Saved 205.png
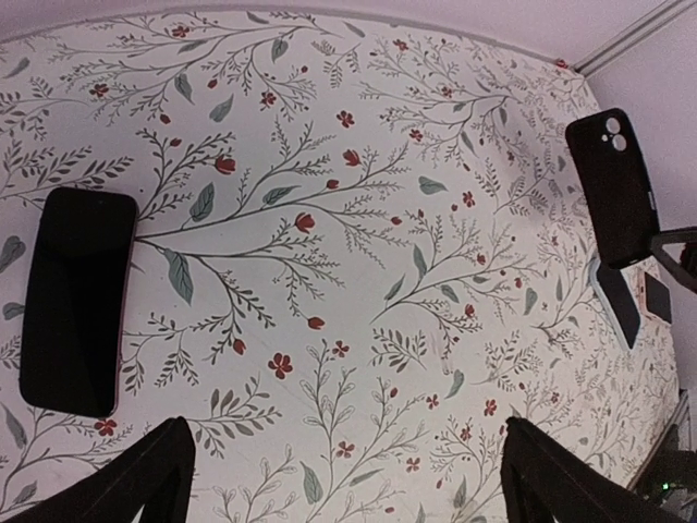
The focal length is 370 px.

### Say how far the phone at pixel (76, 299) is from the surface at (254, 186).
A string stretched from the phone at pixel (76, 299) to the surface at (254, 186) would measure 0.149 m.

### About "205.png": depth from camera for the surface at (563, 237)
The z-distance from the camera to the surface at (563, 237) is 0.407 m.

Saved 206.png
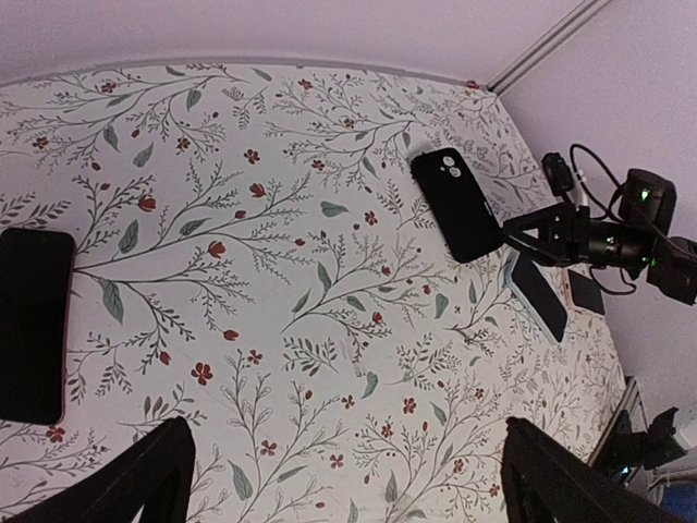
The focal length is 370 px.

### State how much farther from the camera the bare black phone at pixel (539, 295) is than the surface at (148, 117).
The difference in camera distance, the bare black phone at pixel (539, 295) minus the surface at (148, 117), is 0.187 m.

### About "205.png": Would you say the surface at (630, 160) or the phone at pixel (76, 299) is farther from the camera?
Between the surface at (630, 160) and the phone at pixel (76, 299), the greater distance from the camera belongs to the surface at (630, 160).

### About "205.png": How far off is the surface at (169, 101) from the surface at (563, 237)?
The distance from the surface at (563, 237) to the surface at (169, 101) is 0.448 m.

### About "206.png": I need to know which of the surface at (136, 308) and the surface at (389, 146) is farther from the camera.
Ranking the surface at (136, 308) and the surface at (389, 146) by depth, the farther comes out as the surface at (389, 146).

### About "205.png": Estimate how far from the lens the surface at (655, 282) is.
The camera is separated from the surface at (655, 282) by 0.495 m.

